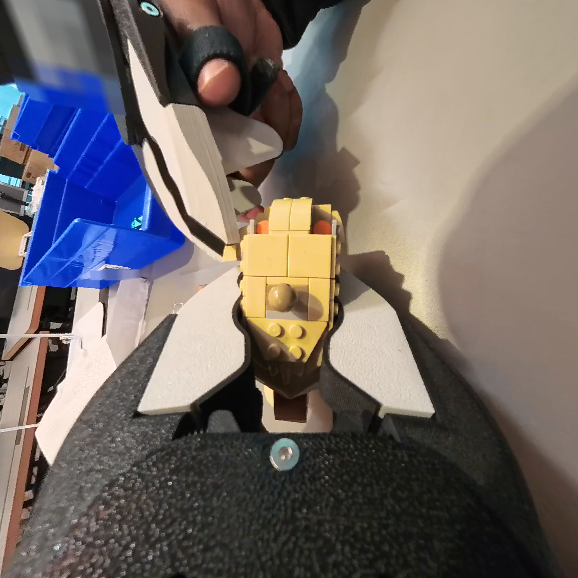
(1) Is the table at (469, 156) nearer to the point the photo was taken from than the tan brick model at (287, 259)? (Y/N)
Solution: N
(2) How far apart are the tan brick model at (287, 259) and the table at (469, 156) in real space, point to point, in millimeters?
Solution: 123 millimeters
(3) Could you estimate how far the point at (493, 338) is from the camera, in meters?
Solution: 0.112 meters
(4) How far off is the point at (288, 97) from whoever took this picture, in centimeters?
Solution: 15.8 centimeters
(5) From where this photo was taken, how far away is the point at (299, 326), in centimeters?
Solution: 8.9 centimeters
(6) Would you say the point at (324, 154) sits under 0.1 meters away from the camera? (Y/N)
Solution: N
